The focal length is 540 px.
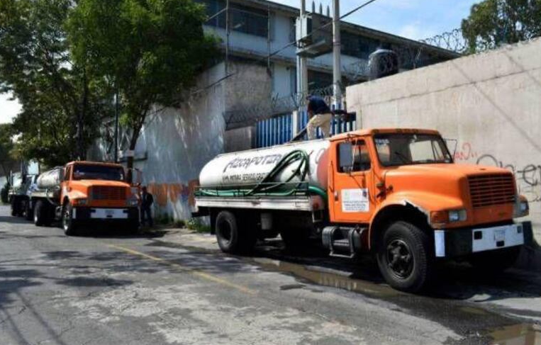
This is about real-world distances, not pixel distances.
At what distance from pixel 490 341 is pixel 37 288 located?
6.27 metres

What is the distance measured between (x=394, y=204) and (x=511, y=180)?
68.5 inches

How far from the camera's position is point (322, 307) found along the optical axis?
22.3 ft

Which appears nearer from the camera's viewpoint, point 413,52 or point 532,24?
point 413,52

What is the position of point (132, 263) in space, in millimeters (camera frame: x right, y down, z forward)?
(-2689, 1788, 10566)

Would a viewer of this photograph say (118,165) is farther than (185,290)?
Yes

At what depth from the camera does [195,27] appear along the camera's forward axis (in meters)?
19.2

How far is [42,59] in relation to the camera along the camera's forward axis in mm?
23837

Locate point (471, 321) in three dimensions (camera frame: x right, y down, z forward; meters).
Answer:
(2.26, 1.68, 6.09)

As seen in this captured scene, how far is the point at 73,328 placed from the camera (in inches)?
234

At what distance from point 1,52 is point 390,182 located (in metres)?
20.7

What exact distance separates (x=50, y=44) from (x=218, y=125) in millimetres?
9851

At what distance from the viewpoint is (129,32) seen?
18197 millimetres

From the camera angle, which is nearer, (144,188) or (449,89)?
(449,89)

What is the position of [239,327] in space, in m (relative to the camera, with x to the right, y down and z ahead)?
(-0.34, 1.69, 5.89)

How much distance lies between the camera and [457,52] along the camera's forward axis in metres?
11.6

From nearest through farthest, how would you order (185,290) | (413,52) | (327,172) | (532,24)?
1. (185,290)
2. (327,172)
3. (413,52)
4. (532,24)

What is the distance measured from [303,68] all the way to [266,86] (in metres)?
2.74

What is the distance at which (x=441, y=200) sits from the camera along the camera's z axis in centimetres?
718

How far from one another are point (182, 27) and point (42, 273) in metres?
11.6

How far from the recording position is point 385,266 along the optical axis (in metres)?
7.83

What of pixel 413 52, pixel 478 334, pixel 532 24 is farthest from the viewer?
pixel 532 24

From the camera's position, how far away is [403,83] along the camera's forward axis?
11.5 meters
